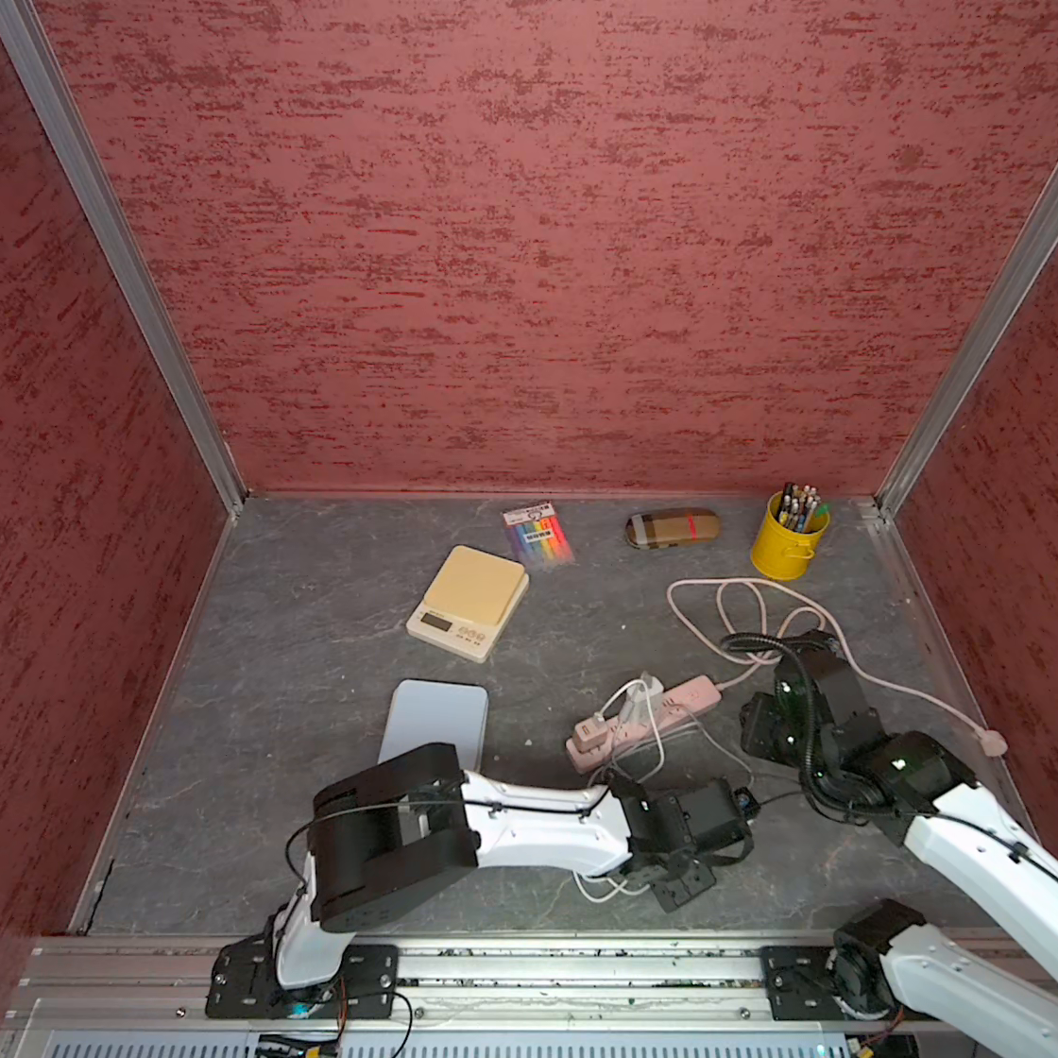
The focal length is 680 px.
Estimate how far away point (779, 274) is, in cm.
93.9
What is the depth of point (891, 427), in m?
1.155
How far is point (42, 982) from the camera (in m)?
0.778
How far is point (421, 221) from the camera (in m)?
0.879
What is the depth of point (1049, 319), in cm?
89.5
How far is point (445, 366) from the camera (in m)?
1.053
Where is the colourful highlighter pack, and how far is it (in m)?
(537, 535), 1.157 m
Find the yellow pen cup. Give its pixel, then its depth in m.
(794, 517), 1.001 m
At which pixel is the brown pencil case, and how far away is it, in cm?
(650, 528), 114.8 cm
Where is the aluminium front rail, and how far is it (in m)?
(442, 981), 0.767 m
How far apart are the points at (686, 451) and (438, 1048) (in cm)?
91.7
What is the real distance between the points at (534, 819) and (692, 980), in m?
0.409
